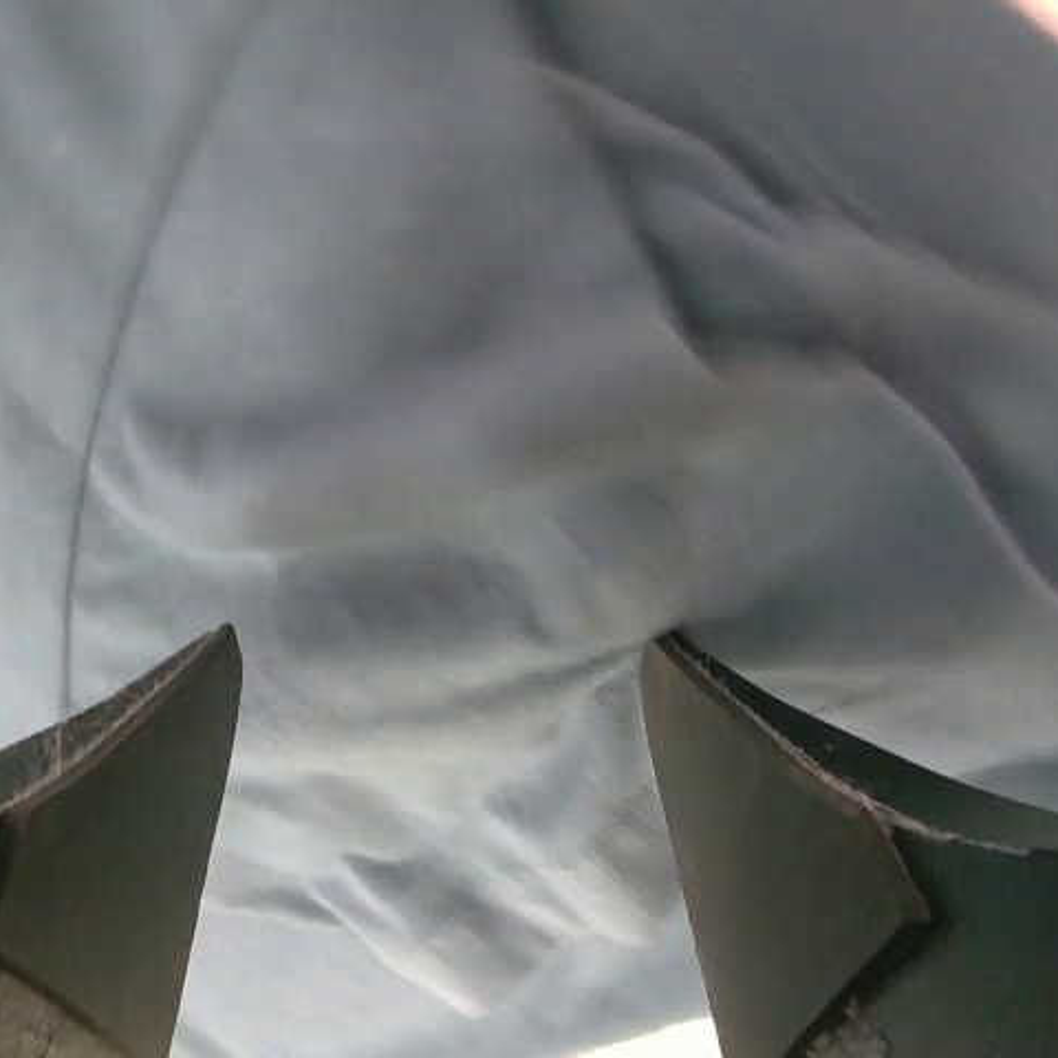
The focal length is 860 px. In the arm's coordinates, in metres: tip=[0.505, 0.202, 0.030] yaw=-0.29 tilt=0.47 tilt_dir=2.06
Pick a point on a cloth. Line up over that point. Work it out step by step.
Cloth: at (466, 347)
Going straight down, the gripper lands at: (438, 651)
Offset right in the image ~ 0.002 m
Offset up in the image ~ 0.052 m
Image right, in the arm's axes = (cos(yaw), sin(yaw)) = (cos(-0.29), sin(-0.29)) = (0.958, -0.286)
Image up, in the arm's axes = (-sin(yaw), cos(yaw)) = (0.286, 0.958)
Move = offset right * image right + offset up * image up = 0.002 * (0.958, -0.286) + 0.052 * (0.286, 0.958) = (0.017, 0.049) m
New position = tip + move = (0.505, 0.202) + (0.017, 0.049) = (0.522, 0.251) m
Distance to move = sqrt(0.017**2 + 0.049**2) = 0.052 m
Lined up before the move (within 0.02 m)? 0.052 >= 0.02, so no
